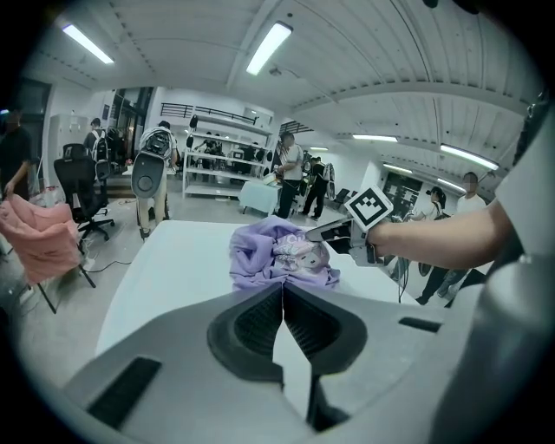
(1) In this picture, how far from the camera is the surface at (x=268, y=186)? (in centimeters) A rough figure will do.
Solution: approx. 232 centimeters
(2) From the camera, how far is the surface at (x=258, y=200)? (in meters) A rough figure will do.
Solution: approx. 2.39 meters
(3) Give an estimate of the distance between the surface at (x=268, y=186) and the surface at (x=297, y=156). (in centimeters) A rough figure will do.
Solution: approx. 74 centimeters
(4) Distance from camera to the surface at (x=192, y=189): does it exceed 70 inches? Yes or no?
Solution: yes
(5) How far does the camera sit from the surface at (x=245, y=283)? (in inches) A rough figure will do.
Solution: approx. 10 inches
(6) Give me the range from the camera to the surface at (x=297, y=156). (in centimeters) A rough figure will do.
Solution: approx. 192 centimeters
